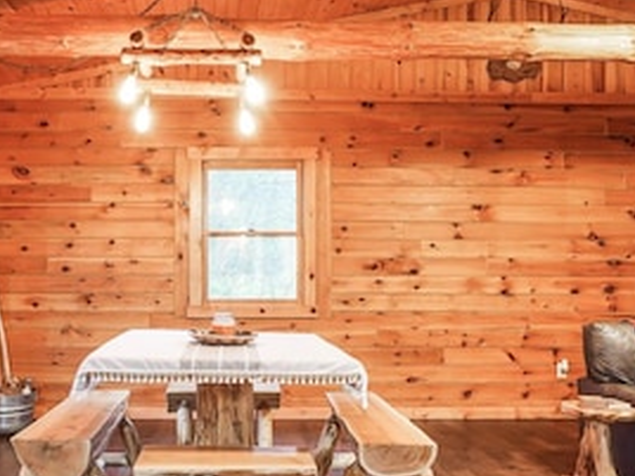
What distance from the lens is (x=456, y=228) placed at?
217 inches

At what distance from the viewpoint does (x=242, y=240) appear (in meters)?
5.30

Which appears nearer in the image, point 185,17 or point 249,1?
point 185,17

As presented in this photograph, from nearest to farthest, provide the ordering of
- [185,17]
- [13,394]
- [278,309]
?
[185,17], [13,394], [278,309]

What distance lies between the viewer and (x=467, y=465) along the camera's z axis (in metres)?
4.10

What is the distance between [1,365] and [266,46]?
306 centimetres

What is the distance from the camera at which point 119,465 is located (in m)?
3.57

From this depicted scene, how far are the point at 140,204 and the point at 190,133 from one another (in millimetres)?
671

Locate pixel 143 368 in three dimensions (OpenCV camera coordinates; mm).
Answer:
(-665, 494, 2448)

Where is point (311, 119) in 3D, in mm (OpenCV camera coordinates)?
(-84, -905, 5374)

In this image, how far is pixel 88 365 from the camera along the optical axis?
246 centimetres

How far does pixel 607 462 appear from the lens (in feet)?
11.0

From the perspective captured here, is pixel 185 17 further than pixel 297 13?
No

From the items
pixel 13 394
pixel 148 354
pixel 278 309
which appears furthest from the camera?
pixel 278 309

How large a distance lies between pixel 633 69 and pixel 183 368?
15.6 ft

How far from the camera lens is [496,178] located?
18.4 feet

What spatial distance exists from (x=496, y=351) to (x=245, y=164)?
2.47 m

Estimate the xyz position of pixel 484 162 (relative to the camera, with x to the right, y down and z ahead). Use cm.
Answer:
(126, -57, 559)

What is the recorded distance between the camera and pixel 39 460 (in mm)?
2295

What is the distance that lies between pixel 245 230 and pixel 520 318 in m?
2.28

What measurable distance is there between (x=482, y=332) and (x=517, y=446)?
110 cm

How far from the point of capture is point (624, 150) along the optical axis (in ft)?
18.9

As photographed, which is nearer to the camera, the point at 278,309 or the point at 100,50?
the point at 100,50
